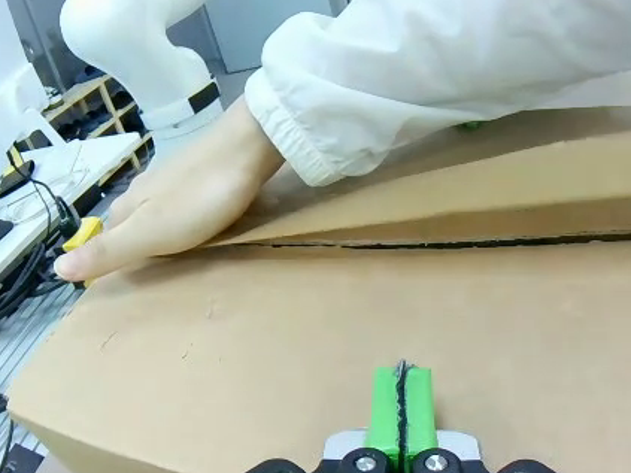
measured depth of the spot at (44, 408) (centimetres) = 21
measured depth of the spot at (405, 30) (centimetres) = 21
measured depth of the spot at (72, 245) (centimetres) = 73
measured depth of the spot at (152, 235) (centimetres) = 26
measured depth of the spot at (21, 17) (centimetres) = 266
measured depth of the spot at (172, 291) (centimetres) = 26
